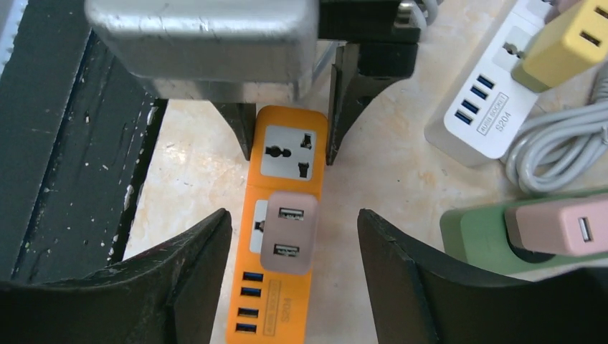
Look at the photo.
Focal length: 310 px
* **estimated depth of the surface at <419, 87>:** 9.6in.
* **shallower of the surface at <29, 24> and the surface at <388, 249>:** The surface at <388, 249>.
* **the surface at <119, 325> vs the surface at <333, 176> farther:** The surface at <333, 176>.
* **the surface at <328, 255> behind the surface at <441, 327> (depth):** 6.4in.
